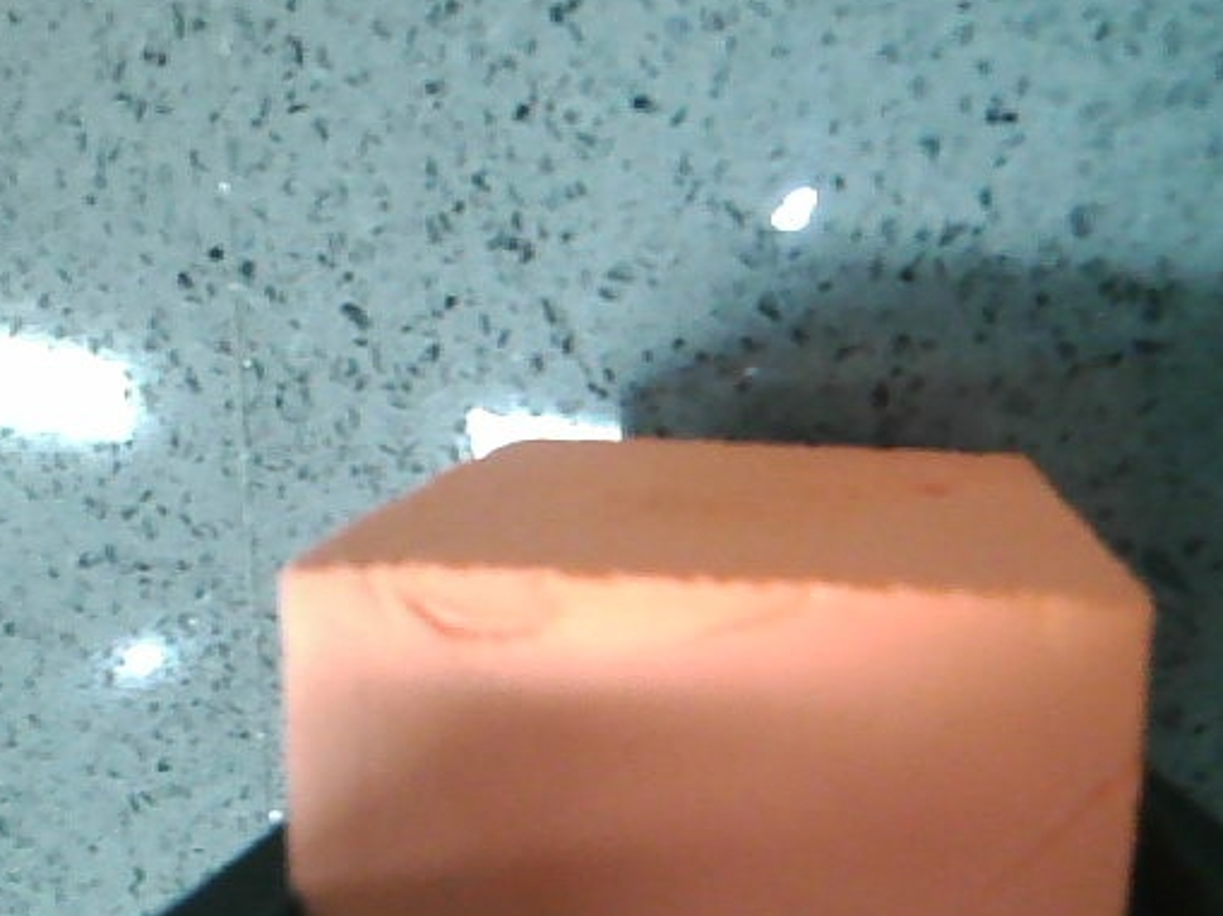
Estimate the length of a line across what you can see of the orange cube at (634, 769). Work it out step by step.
Real size ≈ 5.4 cm
Opposite edges: (287, 769), (1142, 769)
Apparent size = 1142 - 287 = 855 px
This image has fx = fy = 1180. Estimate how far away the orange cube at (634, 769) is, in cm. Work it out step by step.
Depth = focal length · real size / apparent size = 1180 · 5.4 / 855 = 7.5 cm
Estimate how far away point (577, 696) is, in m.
0.075
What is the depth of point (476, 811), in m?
0.076
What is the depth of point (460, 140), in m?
0.149
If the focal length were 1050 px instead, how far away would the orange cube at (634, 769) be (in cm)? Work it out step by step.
Depth = focal length · real size / apparent size = 1050 · 5.4 / 855 = 6.6 cm
